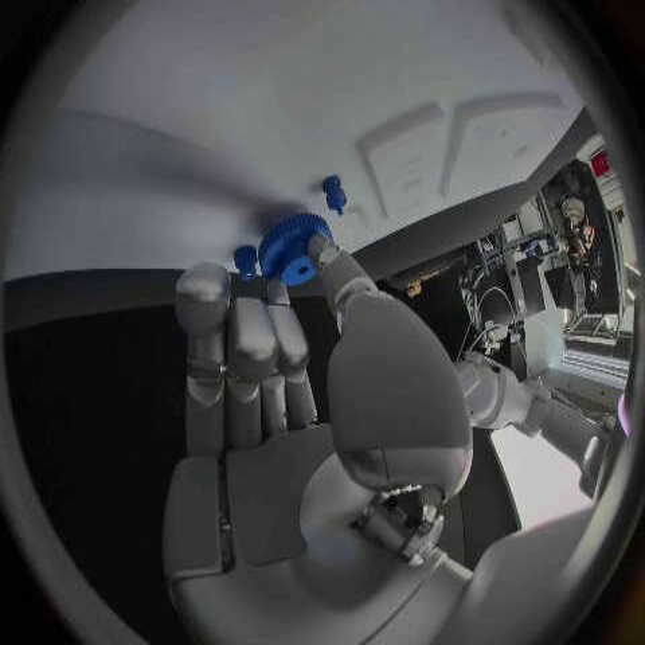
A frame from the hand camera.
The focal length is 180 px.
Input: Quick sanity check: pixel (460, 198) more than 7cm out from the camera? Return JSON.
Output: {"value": true}
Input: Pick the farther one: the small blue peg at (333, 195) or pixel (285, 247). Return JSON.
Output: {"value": "pixel (285, 247)"}
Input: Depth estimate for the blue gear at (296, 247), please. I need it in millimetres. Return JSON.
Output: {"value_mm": 133}
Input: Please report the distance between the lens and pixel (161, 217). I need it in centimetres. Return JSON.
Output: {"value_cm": 7.8}
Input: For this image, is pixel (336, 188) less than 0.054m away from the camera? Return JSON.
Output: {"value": false}
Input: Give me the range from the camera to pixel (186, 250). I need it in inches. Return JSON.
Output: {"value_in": 4.7}
